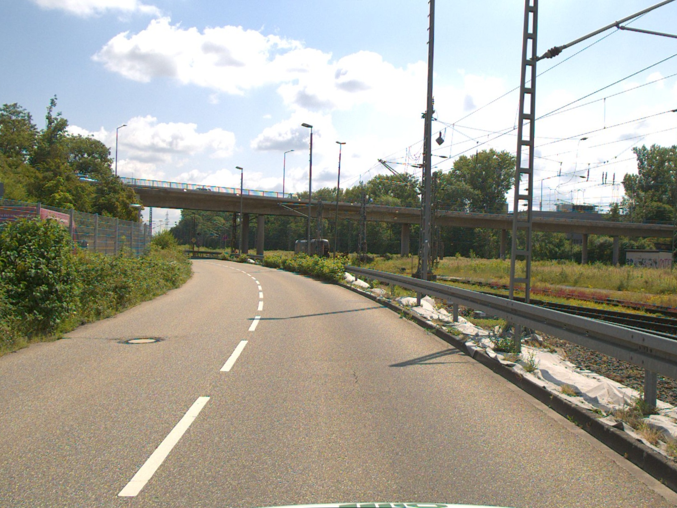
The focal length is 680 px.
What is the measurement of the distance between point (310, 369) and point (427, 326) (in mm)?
5282

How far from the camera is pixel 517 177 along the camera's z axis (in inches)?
518

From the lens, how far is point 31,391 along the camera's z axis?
7.47 meters

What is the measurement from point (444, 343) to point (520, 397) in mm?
4045

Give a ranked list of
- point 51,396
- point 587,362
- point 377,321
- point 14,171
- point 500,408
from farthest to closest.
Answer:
point 14,171 → point 377,321 → point 587,362 → point 51,396 → point 500,408

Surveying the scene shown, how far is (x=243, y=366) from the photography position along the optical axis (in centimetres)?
896

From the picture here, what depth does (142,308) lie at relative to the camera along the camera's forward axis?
17614 millimetres

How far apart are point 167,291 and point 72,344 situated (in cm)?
1295

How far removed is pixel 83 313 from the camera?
14072mm

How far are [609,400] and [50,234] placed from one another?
9.23 meters

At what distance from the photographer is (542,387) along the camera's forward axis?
736 cm

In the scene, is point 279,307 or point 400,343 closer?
point 400,343

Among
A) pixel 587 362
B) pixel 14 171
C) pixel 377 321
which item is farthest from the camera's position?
pixel 14 171

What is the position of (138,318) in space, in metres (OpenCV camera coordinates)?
(-4.45, 1.37, 15.36)

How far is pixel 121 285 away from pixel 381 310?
6.48 meters

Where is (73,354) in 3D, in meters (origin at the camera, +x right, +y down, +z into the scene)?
(-3.85, 1.40, 10.04)

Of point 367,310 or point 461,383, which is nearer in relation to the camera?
point 461,383

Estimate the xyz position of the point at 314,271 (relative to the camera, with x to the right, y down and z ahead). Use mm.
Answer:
(-1290, 918, 37404)

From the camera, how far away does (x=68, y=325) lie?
504 inches

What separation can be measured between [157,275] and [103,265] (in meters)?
6.98

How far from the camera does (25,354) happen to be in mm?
9956

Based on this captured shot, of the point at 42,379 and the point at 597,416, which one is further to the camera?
the point at 42,379

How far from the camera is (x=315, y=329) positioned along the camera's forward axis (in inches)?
524
